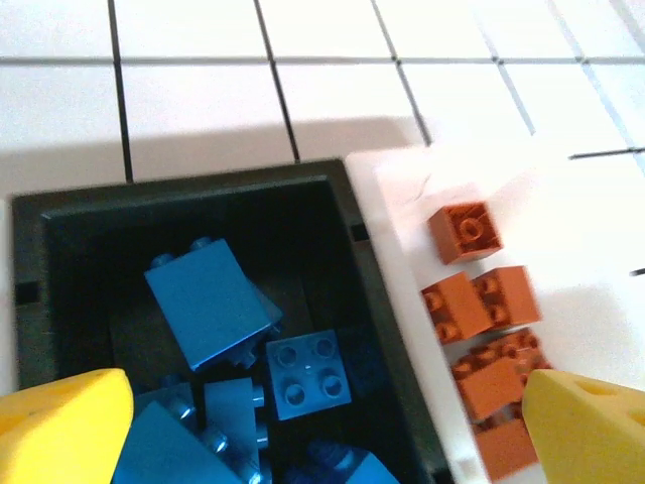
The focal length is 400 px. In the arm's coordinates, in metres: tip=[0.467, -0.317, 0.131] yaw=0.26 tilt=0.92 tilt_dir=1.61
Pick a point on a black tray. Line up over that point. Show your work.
Black tray: pixel (202, 187)
Spot straight below the gripper: (273, 404)
Offset right in the picture ≈ -0.037 m
Offset up in the picture ≈ 0.073 m
Picture right, in the arm's axes = (cos(yaw), sin(yaw)) = (cos(0.26), sin(0.26)) = (0.966, 0.257)
Picture up, in the arm's axes = (-sin(yaw), cos(yaw)) = (-0.257, 0.966)
Move = offset right · picture right + offset up · picture up = -0.037 · (0.966, 0.257) + 0.073 · (-0.257, 0.966) = (-0.055, 0.061) m
Goal = tip + move = (0.467, -0.317) + (-0.055, 0.061) = (0.412, -0.256) m
Length of the move = √((-0.055)² + 0.061²) = 0.082 m
Lined up to begin with (within 0.02 m)? 0.082 ≥ 0.02, so no
